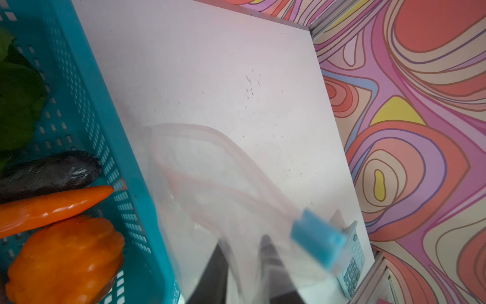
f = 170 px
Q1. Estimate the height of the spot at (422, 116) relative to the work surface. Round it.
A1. 18 cm

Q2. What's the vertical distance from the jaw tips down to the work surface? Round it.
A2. 19 cm

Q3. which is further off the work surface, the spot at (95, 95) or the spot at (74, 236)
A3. the spot at (95, 95)

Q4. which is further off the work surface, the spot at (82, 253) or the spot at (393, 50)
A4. the spot at (393, 50)

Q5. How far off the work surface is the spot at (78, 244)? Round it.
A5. 7 cm

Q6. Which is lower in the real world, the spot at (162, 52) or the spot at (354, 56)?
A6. the spot at (162, 52)

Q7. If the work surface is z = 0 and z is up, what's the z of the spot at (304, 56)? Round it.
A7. 0 cm

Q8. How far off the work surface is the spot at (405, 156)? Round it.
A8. 12 cm

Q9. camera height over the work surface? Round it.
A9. 28 cm

